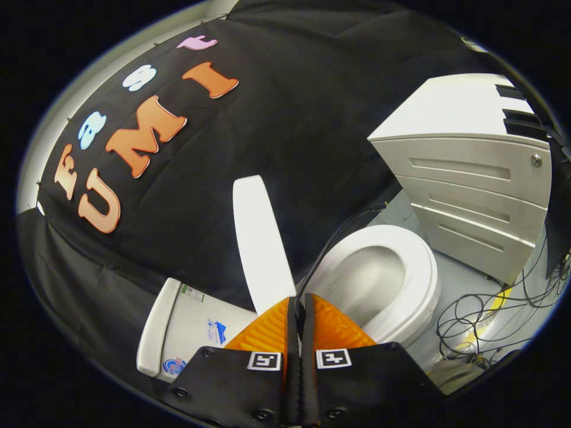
- What's the distance from my viewpoint to the toilet seat @ (425, 279)?
- About 25.4cm.
- In three-dimensional space, how far apart are the white tank @ (187, 329) and the toilet seat @ (425, 279)?
- About 48.7cm.
- How far from the spot at (267, 289) is the spot at (317, 277)?
- About 33.9cm.
- does the spot at (132, 222) sit closer to the lens than the white tank @ (187, 329) does
True or false?
- False.
- The spot at (132, 222) is how far from the spot at (320, 223)?
- About 105.7cm.
- how far away is the spot at (317, 277) from the camera in this shot
- About 44.7cm.
- Estimate depth: the spot at (267, 289).
- About 14.0cm.
- So how far is the spot at (290, 76) from the spot at (199, 149)?
- About 65.1cm.
